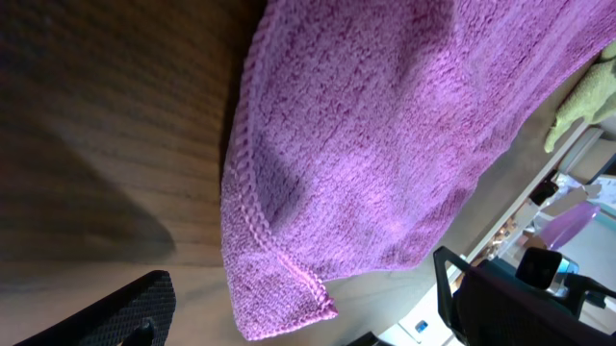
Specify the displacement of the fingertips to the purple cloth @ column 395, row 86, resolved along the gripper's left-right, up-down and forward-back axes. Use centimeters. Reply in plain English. Move 3.5 centimetres right, 4.8 centimetres up and 5.7 centimetres forward.
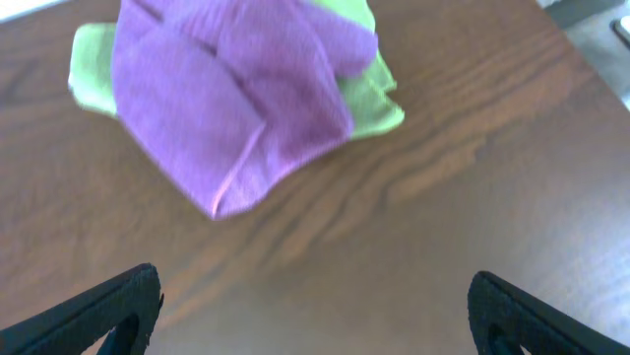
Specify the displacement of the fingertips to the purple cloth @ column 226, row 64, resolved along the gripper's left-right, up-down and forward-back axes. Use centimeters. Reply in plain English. Move 7.2 centimetres left, 4.5 centimetres up and 20.8 centimetres forward.
